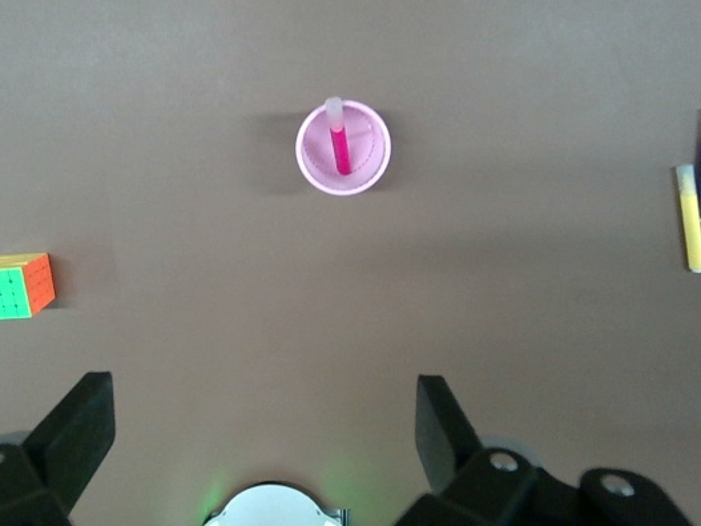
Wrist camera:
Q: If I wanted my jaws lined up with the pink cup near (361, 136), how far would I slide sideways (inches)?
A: I'd say 3.2 inches right.
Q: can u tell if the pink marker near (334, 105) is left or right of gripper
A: I'd say right.
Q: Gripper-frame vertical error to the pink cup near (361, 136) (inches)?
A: Move the gripper 4.3 inches up.
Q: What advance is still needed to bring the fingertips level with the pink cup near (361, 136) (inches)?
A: Around 16.8 inches forward.
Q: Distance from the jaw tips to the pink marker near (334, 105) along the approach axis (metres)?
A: 0.321 metres ahead.
